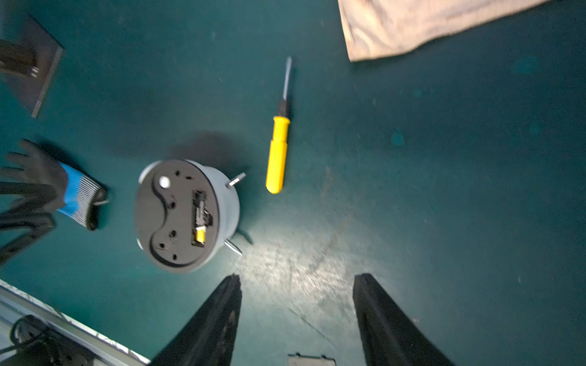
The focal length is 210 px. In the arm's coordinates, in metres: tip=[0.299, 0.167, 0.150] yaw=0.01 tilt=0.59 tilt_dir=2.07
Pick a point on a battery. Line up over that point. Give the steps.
Battery: at (200, 218)
Spot straight below the gripper: (331, 229)
Error right in the image ≈ -0.135 m
Error up in the image ≈ 0.010 m
Image right, in the arm's axes = (cos(yaw), sin(yaw)) = (cos(0.01), sin(0.01)) = (1.000, 0.010)
Image up, in the arm's axes = (-sin(yaw), cos(yaw)) = (-0.010, 1.000)
Move = error right * image right + error up * image up = -0.135 * (1.000, 0.010) + 0.010 * (-0.010, 1.000) = (-0.135, 0.009) m
New position = tip + move = (0.299, 0.167) + (-0.135, 0.009) = (0.164, 0.176) m
Distance to move = sqrt((-0.135)^2 + 0.009^2) = 0.135 m
Lined up to begin with (within 0.02 m)? 0.135 >= 0.02, so no
